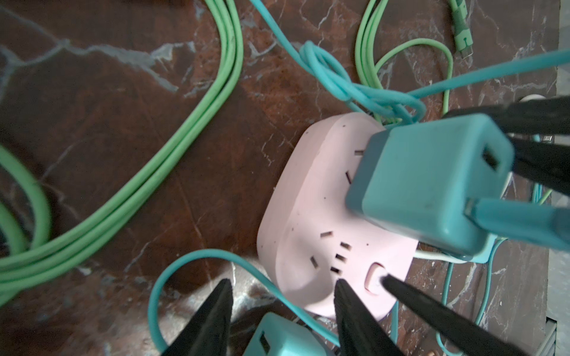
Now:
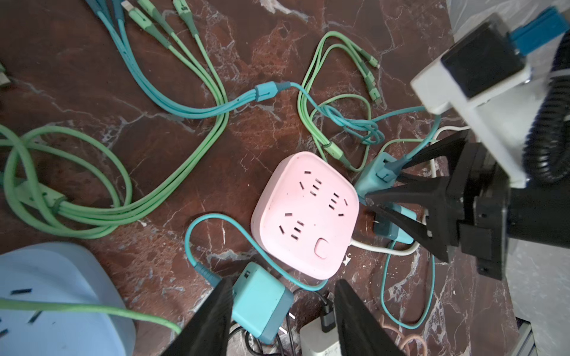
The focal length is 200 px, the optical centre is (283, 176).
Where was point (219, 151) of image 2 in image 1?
[225, 129]
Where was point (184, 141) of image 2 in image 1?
[157, 109]
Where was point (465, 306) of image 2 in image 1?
[508, 316]
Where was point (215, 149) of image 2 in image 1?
[217, 126]
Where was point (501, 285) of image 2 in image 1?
[542, 288]
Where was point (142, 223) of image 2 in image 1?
[81, 269]
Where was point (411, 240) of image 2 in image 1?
[485, 259]
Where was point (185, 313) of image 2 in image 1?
out of view
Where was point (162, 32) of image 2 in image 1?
out of view
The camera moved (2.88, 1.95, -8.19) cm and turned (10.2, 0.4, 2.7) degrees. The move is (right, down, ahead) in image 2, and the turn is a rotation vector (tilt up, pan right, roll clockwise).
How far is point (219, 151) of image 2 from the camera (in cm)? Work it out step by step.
Same point in image 1: (225, 129)
Lens distortion: small
Without the rotation = (225, 129) rotated by (-10.2, -0.4, -2.7) degrees = (224, 168)
Shift in y = 168 − 151 = 17 px
Pixels from centre = 168 − 176 = -8 px
Depth = (focal length × move down − pixels from centre × move ahead) / shift = (200 × 1.95 − (-8) × (-8.19)) / 17 = (390 − 65.52) / 17 = 324.48 / 17 = 19.1 cm
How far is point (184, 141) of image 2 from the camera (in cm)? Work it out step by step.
Same point in image 1: (157, 109)
Lens distortion: small
Without the rotation = (157, 109) rotated by (-10.2, -0.4, -2.7) degrees = (158, 152)
Shift in x = 158 − 184 = -26 px
Pixels from centre = 158 − 283 = -125 px
Depth = (focal length × move right − pixels from centre × move ahead) / shift = (200 × 2.88 − (-125) × (-8.19)) / (-26) = (576 − 1023.75) / (-26) = -447.75 / (-26) = 17.2 cm
